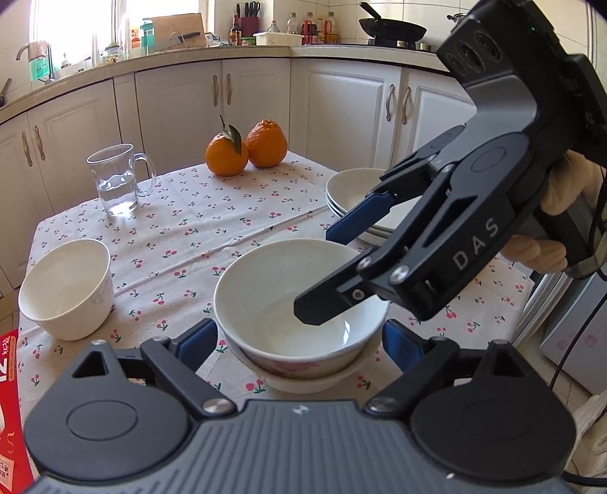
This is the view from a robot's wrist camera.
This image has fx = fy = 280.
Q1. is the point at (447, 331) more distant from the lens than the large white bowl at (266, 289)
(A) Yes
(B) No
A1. A

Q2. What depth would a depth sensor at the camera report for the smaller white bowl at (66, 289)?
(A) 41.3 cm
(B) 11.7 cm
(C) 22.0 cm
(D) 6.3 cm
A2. C

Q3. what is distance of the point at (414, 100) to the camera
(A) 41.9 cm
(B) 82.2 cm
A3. B

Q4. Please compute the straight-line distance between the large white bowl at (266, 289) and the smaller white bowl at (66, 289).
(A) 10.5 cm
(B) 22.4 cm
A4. B

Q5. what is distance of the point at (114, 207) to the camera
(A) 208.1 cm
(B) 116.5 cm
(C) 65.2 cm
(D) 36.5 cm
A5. D

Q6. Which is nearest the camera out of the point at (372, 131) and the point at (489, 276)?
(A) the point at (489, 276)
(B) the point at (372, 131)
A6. A

